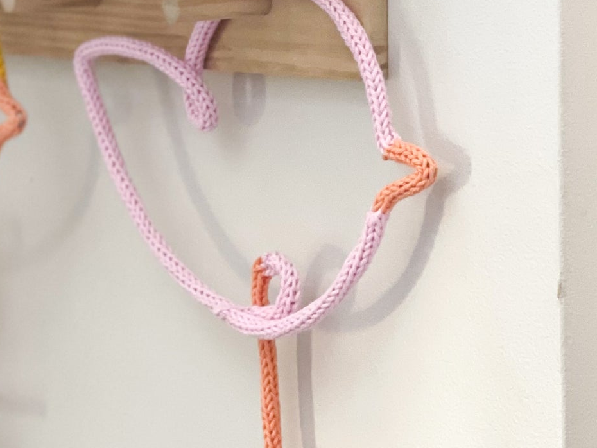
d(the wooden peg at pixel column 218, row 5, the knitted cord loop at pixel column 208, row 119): 5.1 centimetres.
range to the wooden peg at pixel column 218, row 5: 109.6 centimetres.
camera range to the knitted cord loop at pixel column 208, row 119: 111.2 centimetres.
